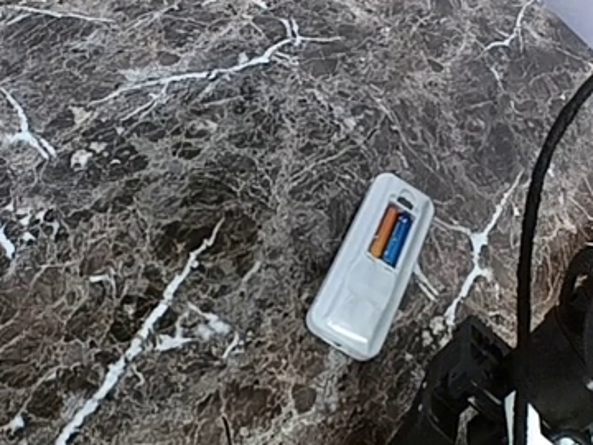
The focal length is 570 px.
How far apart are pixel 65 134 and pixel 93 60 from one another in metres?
0.070

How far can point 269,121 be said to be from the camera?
1.324 feet

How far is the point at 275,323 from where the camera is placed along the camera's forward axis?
1.088 feet

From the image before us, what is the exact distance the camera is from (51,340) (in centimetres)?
28.1

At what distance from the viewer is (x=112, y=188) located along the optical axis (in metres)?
0.337

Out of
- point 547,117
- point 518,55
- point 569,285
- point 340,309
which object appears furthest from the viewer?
point 518,55

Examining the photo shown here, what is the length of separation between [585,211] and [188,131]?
36.3cm

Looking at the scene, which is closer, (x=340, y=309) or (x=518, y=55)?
(x=340, y=309)

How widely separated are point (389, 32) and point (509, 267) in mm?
240

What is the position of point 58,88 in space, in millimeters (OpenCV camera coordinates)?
(-162, -93, 357)

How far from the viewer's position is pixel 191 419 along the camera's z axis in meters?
0.288

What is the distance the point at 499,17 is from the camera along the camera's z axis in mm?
596

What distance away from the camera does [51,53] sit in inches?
14.56

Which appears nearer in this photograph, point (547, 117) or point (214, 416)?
point (214, 416)

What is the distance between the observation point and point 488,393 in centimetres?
24.0

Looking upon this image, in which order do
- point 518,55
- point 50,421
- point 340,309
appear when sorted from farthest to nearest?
point 518,55, point 340,309, point 50,421

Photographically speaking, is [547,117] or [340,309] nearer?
[340,309]

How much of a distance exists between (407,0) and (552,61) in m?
0.192

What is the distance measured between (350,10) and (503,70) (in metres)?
0.172

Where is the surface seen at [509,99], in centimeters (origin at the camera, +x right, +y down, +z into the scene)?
(21.1, -11.7, 51.9)

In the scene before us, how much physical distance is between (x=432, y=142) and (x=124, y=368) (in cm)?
29.7

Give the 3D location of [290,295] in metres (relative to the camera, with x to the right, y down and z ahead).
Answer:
(-0.003, 0.045, 0.344)

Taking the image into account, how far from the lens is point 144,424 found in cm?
27.8
